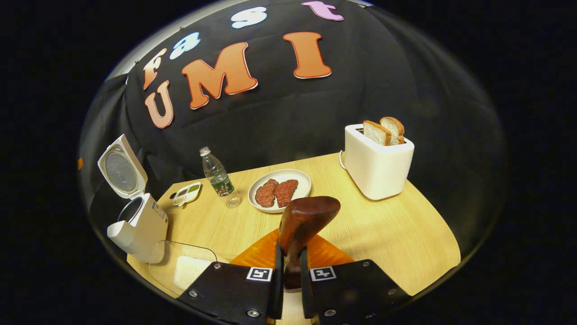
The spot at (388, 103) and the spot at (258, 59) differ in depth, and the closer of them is the spot at (258, 59).
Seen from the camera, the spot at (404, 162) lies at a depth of 242 mm.
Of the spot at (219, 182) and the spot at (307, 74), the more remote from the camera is the spot at (307, 74).
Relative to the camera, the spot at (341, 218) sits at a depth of 298 mm.
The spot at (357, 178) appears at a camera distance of 367 mm.
